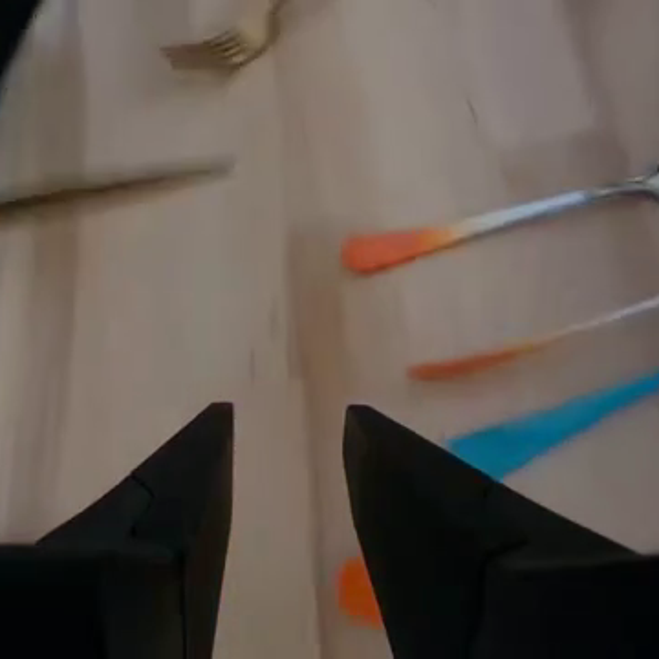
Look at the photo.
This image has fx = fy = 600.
how far is the orange handle at (376, 253) away from the gripper tips
Report lengths in millimetres.
Answer: Approximately 161 mm.
what correction lines the end effector up with the gold fork at (222, 54)? horizontal and vertical
Report lengths in millimetres.
Answer: Slide 23 mm left and 90 mm up.
What's the approach-axis offset to the gold fork at (222, 54) from the fingertips, in millimetres?
Answer: Approx. 261 mm.
